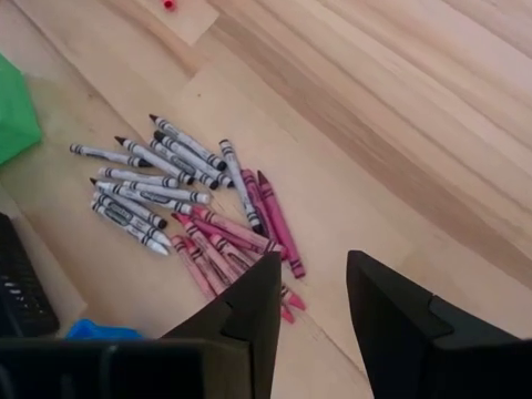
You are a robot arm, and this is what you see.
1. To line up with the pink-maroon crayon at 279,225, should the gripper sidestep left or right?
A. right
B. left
B
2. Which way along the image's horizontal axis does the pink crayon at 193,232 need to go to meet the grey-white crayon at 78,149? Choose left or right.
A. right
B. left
B
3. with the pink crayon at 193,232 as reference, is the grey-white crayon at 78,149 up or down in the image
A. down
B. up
B
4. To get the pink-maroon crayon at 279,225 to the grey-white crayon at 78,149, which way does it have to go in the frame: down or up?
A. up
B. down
A
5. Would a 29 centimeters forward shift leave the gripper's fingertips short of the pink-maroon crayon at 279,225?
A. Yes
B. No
B
